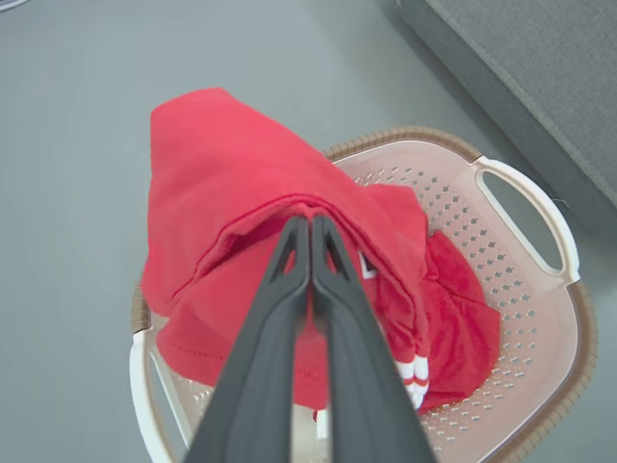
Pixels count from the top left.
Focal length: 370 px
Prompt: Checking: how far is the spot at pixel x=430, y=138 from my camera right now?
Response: Somewhere near 280 millimeters.

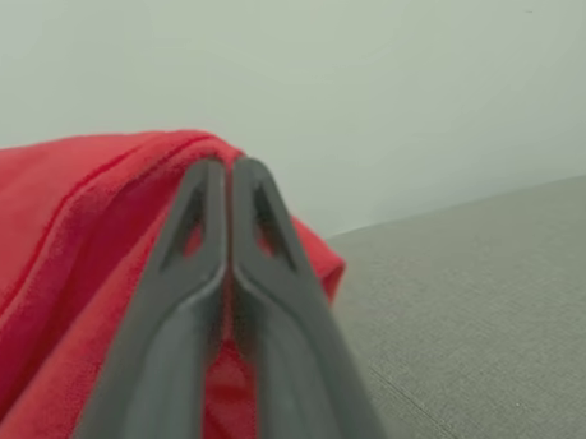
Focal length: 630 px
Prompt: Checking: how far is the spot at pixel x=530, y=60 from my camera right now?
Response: Somewhere near 1150 millimeters.

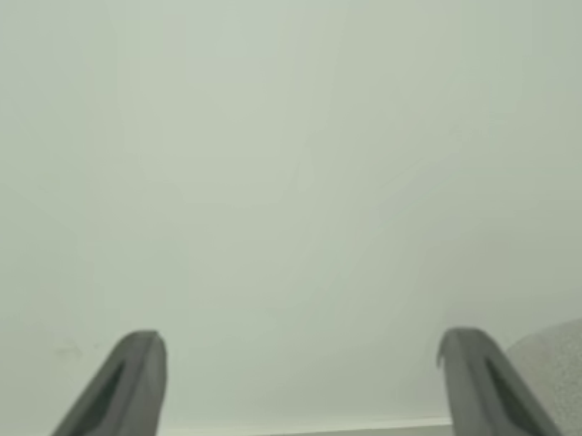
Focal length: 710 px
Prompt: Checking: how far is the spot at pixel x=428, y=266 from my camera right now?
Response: Somewhere near 738 millimeters.

